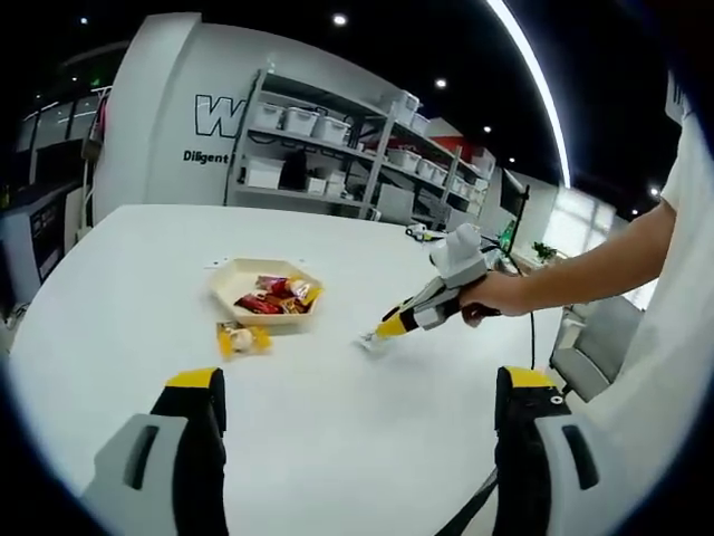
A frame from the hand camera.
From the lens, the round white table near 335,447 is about 19.7 cm away.
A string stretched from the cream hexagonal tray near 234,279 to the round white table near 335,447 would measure 36.2 cm.
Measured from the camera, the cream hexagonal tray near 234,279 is 42.5 cm away.
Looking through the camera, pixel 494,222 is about 488.3 cm away.
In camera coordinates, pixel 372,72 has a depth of 248.1 cm.
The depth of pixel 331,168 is 290.3 cm.
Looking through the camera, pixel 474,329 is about 52.1 cm away.
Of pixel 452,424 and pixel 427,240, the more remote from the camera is pixel 427,240.
